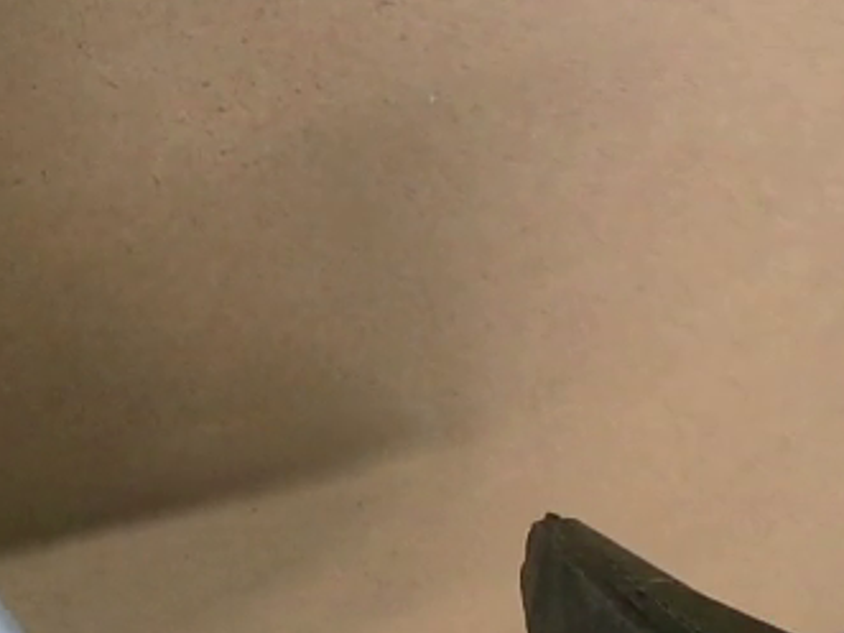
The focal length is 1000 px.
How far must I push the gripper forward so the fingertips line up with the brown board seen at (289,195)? 2.4cm
